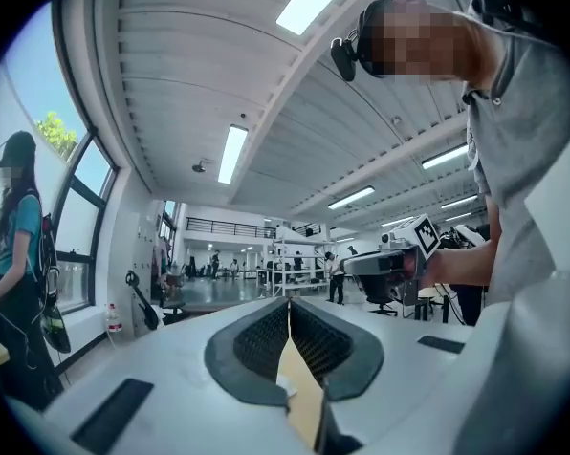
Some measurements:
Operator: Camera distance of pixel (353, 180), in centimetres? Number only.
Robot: 261.6
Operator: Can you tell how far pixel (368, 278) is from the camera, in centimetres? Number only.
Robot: 24.4
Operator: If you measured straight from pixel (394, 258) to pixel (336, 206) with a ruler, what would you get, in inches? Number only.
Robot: 133.4
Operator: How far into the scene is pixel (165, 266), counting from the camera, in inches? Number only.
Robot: 116.6
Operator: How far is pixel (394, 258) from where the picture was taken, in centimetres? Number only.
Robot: 19.9
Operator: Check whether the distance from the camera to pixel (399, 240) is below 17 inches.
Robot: Yes.
